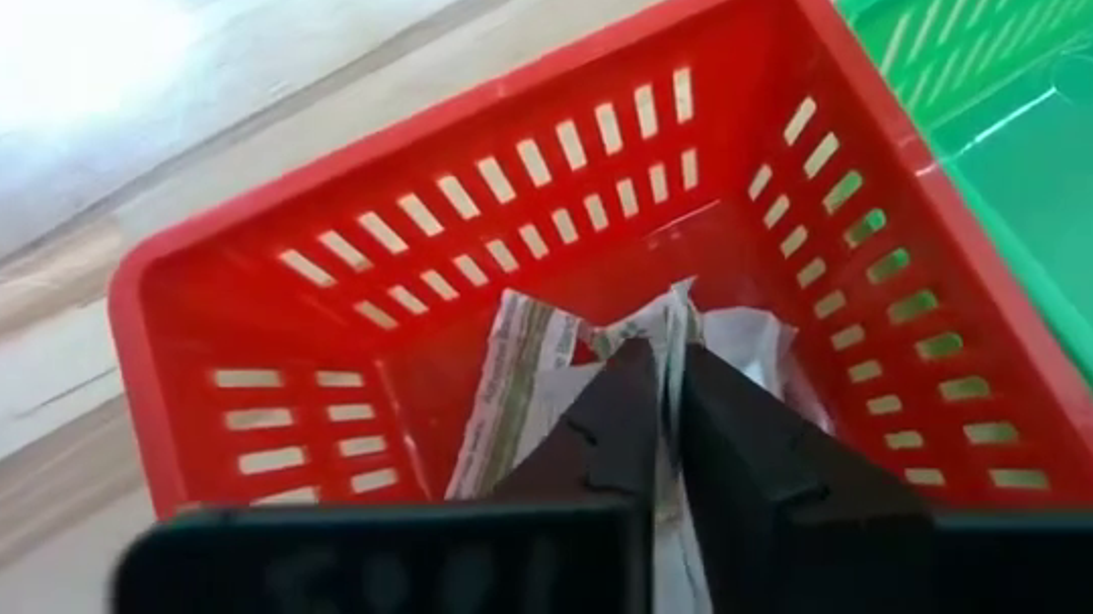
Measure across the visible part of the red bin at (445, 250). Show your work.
Actual span ≈ 11.6 cm
Edge pixels: (138, 246), (981, 235)
Span in the image = sqrt((981 - 138)^2 + (246 - 235)^2) = 843 px
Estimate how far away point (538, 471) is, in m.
0.064
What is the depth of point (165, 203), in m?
0.160
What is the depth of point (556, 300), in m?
0.143
